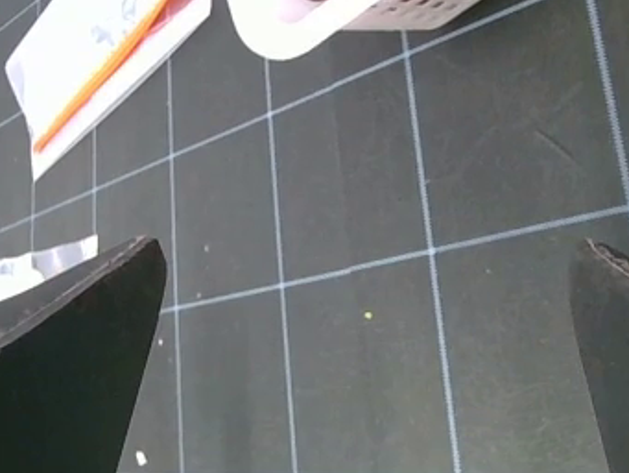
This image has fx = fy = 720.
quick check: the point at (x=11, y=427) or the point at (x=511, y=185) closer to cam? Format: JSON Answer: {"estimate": "point at (x=11, y=427)"}
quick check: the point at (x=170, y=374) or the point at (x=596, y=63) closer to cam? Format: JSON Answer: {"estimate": "point at (x=596, y=63)"}
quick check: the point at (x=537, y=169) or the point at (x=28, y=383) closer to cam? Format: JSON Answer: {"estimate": "point at (x=28, y=383)"}
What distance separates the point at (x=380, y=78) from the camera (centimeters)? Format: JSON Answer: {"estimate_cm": 39.4}
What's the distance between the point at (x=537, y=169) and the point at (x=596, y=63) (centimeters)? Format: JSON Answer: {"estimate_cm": 5.4}
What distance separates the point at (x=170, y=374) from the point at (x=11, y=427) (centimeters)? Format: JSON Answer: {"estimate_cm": 41.9}
